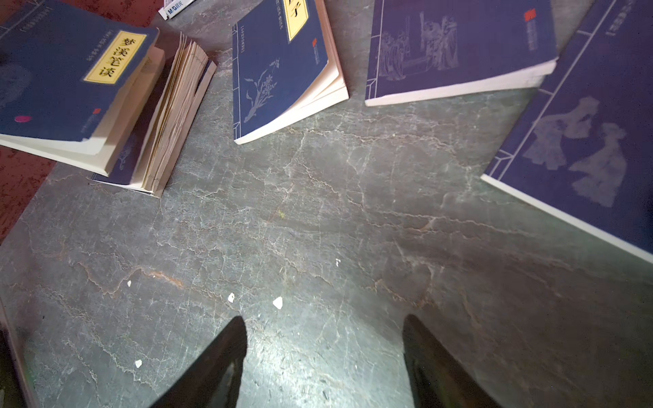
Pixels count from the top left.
| the point at (390, 31) to the point at (460, 304) depth separation (m) | 0.074 |
| the point at (465, 368) distance to camera (m) | 0.138 |
| the point at (478, 89) camera range (m) | 0.178 |
| range offset the point at (221, 162) behind the point at (510, 249) (m) | 0.116 |
| depth to the point at (297, 78) (m) | 0.221 |
| the point at (297, 78) to the point at (465, 368) straight line (m) | 0.247 |
| direct distance the point at (510, 249)–the point at (460, 304) (m) | 0.046 |
